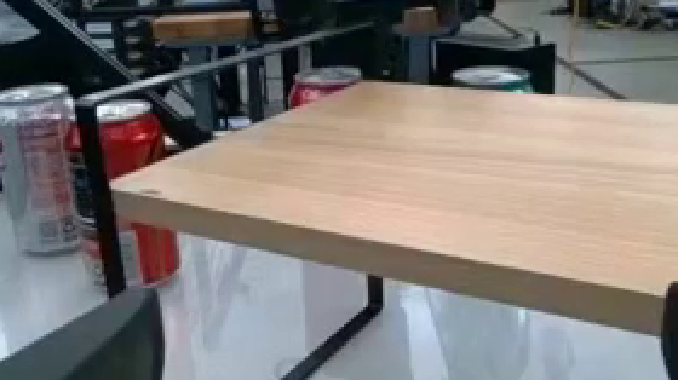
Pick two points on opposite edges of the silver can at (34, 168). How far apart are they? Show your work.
True size ≈ 12.6 cm
Edge pixels: (30, 85), (40, 252)
Size in the image = √((40 − 30)² + (252 − 85)²) = 167 px
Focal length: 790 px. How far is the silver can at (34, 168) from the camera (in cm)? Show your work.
Distance = focal length × true size ÷ size in the image = 790 × 12.6 ÷ 167 = 59.6 cm
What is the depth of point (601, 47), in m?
4.38
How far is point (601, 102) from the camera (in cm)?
36.5
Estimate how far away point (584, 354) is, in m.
0.44
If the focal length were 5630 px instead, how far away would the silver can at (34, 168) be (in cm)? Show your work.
Distance = focal length × true size ÷ size in the image = 5630 × 12.6 ÷ 167 = 424.8 cm
